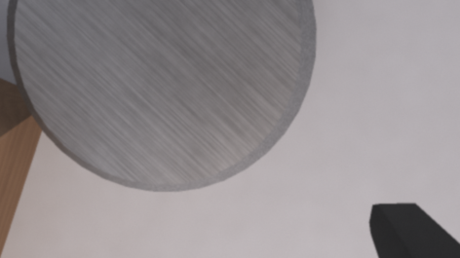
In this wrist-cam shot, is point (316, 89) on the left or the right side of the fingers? right
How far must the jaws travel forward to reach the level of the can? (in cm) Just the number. 6.6
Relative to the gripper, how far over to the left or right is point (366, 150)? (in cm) 6.3 right
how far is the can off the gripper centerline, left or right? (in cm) 0.2 left
